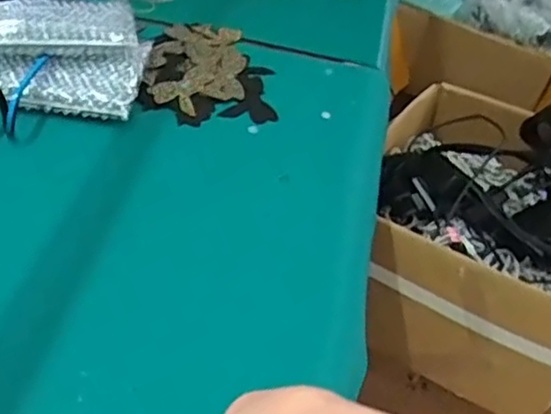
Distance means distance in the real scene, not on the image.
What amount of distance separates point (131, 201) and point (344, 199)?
0.247 m

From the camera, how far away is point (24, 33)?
0.805 m

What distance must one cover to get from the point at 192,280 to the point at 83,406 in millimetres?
164

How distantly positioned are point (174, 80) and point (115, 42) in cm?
9.4

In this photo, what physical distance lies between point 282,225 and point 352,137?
192 millimetres

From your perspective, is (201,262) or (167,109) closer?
(201,262)

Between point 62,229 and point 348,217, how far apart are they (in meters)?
0.318

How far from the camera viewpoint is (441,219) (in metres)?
1.025

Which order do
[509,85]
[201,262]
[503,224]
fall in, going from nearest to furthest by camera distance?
1. [201,262]
2. [503,224]
3. [509,85]

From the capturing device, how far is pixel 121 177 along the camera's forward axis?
748 millimetres

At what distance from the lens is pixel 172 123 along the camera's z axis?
2.720 ft

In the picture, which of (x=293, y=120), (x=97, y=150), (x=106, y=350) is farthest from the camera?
(x=293, y=120)

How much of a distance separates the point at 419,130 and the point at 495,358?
47.8 cm

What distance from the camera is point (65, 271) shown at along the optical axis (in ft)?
2.161

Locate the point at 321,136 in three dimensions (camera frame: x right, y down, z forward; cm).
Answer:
(5.7, -8.8, 85.1)

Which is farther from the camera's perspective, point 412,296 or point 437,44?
point 437,44

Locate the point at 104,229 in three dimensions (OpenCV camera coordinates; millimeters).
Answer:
(-179, 23, 697)

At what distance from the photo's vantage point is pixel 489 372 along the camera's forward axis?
0.874 m

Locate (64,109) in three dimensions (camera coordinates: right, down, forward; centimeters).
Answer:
(-25.5, -11.8, 80.4)

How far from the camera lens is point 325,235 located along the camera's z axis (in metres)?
0.740

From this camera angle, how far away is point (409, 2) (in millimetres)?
1786

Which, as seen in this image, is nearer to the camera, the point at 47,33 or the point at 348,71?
the point at 47,33

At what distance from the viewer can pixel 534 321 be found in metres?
0.841
